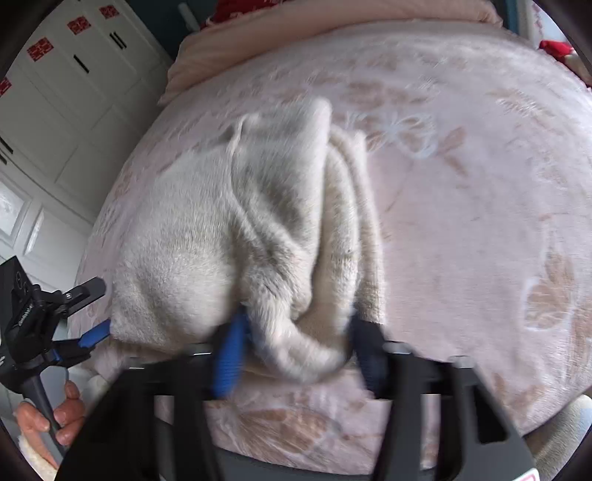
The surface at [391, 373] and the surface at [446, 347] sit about ten centimetres from each other.
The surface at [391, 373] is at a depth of seven centimetres.
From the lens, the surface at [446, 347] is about thirteen centimetres away.
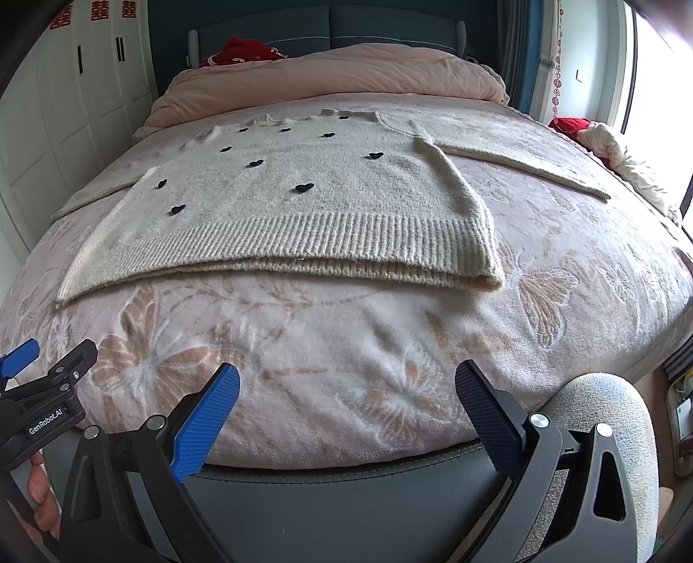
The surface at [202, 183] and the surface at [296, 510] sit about thirty-eight centimetres from each other.
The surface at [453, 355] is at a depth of sixteen centimetres.
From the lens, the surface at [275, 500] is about eleven centimetres away.
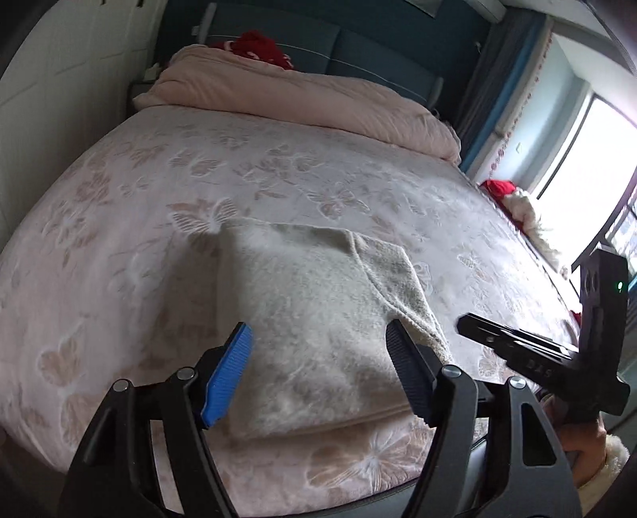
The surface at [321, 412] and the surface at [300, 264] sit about sixteen centimetres from each other.
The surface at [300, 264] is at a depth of twenty-seven centimetres.
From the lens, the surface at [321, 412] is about seventeen centimetres away.
